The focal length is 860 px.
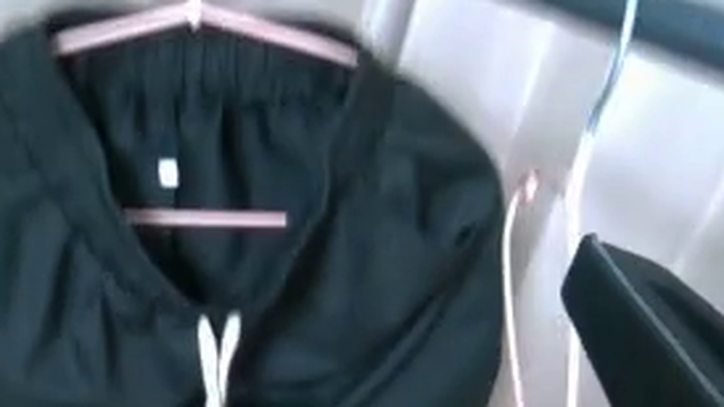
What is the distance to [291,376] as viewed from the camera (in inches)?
24.19

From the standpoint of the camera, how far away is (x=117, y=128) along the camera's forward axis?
0.525 meters

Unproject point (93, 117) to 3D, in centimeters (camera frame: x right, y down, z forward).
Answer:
(-16.5, -5.4, 51.4)

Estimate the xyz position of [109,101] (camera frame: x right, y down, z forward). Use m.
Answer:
(-0.155, -0.063, 0.515)

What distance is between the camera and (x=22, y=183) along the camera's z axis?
1.619 feet

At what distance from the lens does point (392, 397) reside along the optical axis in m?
0.691

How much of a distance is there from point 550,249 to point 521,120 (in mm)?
131

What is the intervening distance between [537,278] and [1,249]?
0.536 m

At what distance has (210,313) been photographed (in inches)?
21.24

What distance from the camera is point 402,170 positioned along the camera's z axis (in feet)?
1.923

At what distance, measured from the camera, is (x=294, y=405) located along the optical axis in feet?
2.129

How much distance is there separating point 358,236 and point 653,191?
34.8cm

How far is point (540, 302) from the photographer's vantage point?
87.0 centimetres

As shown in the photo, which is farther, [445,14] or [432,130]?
[445,14]

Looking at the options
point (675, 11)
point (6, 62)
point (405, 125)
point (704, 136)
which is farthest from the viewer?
point (704, 136)

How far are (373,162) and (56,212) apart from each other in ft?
0.682

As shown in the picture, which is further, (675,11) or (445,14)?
(445,14)

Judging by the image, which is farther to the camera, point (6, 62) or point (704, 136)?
point (704, 136)

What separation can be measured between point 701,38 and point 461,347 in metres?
0.399

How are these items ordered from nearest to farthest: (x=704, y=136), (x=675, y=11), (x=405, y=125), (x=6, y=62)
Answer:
(x=675, y=11)
(x=6, y=62)
(x=405, y=125)
(x=704, y=136)

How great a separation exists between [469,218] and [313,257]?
0.403 ft

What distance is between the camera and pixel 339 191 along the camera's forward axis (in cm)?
55.8

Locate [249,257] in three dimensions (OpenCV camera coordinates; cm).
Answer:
(-7.7, 3.7, 57.1)
